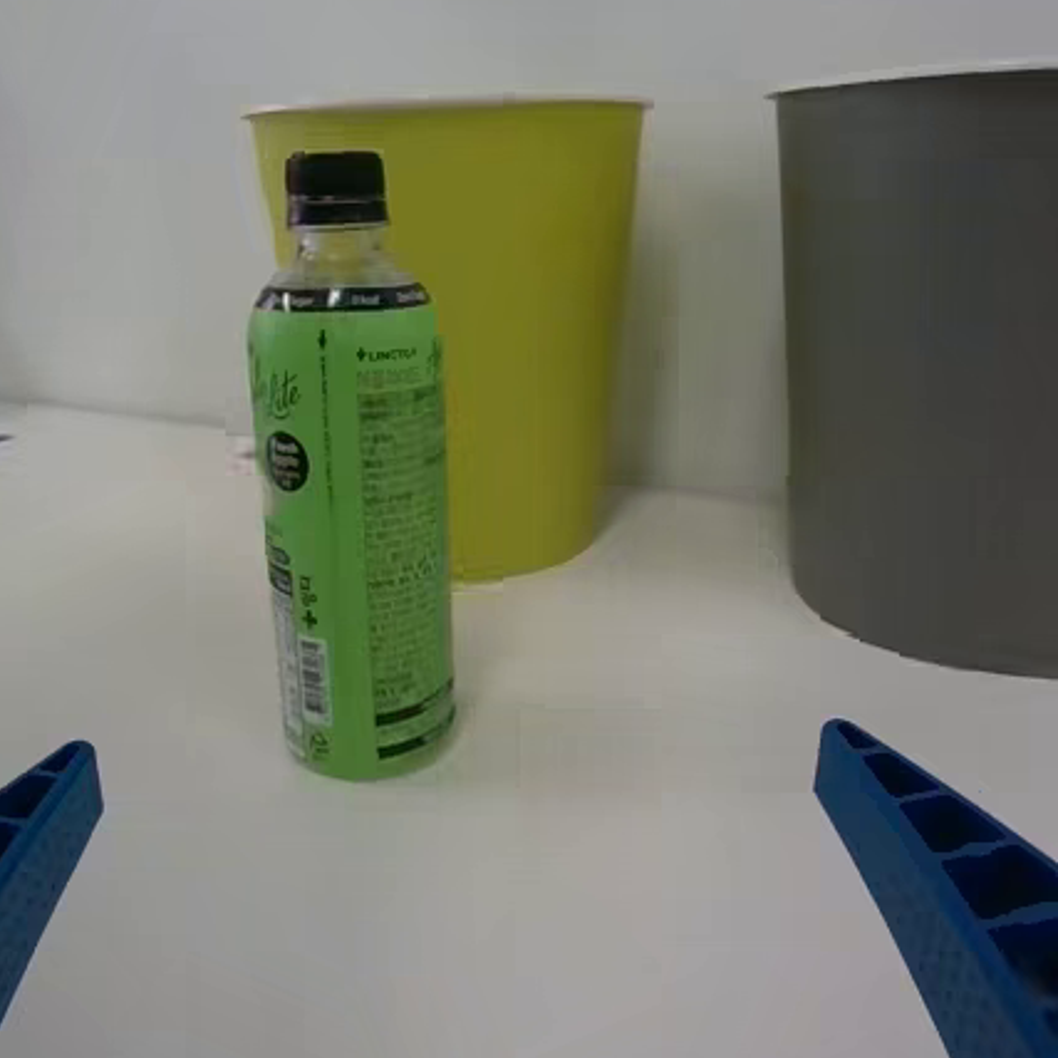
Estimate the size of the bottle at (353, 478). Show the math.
Actual span ≈ 20.4 cm
Endpoints: (330, 154), (376, 777)
Apparent span = √((376 - 330)² + (777 - 154)²) = 625 px
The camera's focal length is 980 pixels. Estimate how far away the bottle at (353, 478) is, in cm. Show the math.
Depth = focal length × actual span / apparent span = 980 × 20.4 / 625 = 32.0 cm
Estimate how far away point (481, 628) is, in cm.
44.6
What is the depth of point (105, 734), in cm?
37.1
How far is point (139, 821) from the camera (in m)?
0.321
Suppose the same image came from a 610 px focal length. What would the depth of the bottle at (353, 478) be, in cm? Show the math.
Depth = focal length × actual span / apparent span = 610 × 20.4 / 625 = 19.9 cm
